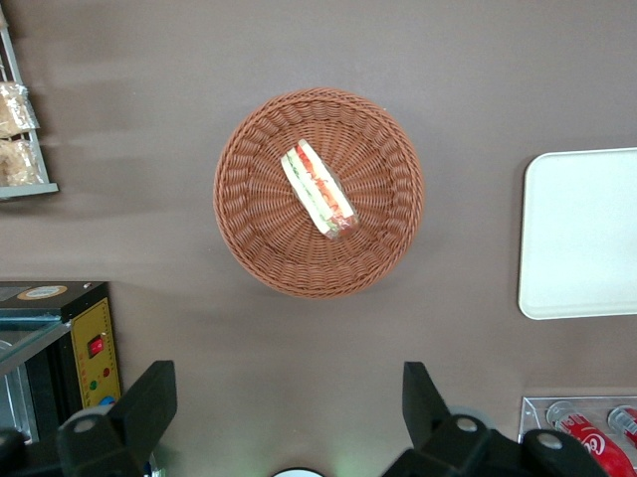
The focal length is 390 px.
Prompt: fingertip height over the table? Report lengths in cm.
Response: 45.0 cm

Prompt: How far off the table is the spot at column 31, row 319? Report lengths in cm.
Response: 13.0 cm

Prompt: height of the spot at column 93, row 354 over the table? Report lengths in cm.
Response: 7.4 cm

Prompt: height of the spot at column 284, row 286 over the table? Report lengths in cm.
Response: 5.3 cm

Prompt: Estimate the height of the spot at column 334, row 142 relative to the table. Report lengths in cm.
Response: 1.5 cm

